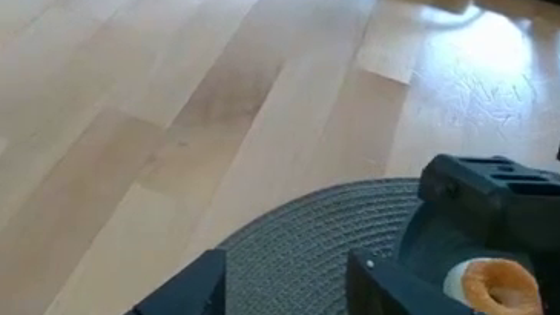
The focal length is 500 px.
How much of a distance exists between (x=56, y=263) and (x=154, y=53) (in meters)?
0.182

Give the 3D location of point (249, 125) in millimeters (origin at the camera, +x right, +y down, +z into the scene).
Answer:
(-22, -21, 338)

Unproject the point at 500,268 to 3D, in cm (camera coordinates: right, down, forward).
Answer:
(11.2, 5.7, 25.8)

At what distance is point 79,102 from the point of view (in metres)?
0.326

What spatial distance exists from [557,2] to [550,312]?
383mm

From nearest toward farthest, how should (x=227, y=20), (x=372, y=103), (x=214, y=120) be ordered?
(x=214, y=120)
(x=372, y=103)
(x=227, y=20)

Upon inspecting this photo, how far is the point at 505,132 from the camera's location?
1.226 ft

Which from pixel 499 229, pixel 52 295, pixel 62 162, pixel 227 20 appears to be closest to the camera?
pixel 499 229

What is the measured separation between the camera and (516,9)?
491 millimetres

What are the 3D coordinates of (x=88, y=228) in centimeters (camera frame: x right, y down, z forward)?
(-10.6, 3.9, 26.5)

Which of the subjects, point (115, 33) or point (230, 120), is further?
point (115, 33)

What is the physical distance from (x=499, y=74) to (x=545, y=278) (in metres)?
0.235

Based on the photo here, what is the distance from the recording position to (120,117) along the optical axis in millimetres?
323

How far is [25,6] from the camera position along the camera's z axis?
0.383m

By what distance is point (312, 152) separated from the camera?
1.081 feet

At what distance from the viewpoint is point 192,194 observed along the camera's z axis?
0.958 feet

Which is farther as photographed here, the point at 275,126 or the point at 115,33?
the point at 115,33

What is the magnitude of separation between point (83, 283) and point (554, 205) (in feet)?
0.694

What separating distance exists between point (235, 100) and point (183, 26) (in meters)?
0.091

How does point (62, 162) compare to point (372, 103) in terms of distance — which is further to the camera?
point (372, 103)

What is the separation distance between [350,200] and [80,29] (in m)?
0.241

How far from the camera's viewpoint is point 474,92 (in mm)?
399

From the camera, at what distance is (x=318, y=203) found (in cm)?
30.1
